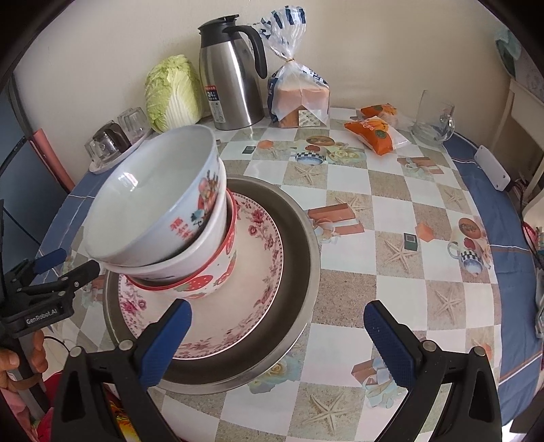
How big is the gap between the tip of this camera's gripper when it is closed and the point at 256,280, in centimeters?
6.6

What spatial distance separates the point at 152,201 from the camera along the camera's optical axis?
13.8cm

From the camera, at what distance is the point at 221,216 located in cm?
12.9

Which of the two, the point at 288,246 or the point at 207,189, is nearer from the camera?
the point at 207,189

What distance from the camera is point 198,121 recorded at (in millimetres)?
468

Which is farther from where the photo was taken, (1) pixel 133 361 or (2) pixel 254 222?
(2) pixel 254 222

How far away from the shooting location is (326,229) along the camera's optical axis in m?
0.26

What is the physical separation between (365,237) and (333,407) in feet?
0.65

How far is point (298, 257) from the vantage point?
17.9 cm

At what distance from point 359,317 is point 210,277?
0.15 metres

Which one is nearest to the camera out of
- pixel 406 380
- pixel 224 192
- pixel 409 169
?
pixel 406 380

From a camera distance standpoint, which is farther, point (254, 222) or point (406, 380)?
point (254, 222)

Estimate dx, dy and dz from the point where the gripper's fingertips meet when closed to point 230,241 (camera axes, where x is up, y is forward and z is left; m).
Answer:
(0.035, 0.022, 0.034)

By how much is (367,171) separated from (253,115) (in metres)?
0.29

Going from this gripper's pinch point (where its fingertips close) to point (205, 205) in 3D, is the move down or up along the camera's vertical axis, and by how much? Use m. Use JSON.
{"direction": "up", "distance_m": 0.055}

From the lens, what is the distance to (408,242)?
0.758 ft

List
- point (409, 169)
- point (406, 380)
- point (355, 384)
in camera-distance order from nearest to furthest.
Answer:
point (406, 380) < point (355, 384) < point (409, 169)

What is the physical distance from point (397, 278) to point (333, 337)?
0.332 ft

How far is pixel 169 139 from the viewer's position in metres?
0.14

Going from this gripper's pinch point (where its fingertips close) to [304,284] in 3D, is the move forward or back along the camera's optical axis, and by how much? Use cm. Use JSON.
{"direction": "forward", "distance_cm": 3.3}

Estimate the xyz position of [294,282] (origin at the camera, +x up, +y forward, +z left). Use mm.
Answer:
(-35, 168, -15)

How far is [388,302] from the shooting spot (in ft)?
0.65

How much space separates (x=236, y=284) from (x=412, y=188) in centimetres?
30.0

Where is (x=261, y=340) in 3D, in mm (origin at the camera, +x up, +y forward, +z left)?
(-76, 145, 11)

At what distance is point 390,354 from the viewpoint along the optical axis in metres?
0.07

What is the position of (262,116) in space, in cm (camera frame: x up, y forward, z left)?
(29.9, 44.5, 3.2)

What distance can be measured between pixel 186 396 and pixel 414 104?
2.419 ft
